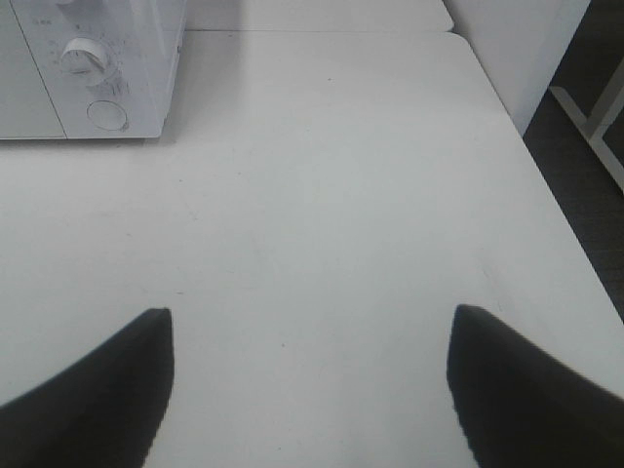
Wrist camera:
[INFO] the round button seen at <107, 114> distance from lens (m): 0.48
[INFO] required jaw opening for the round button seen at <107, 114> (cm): 4
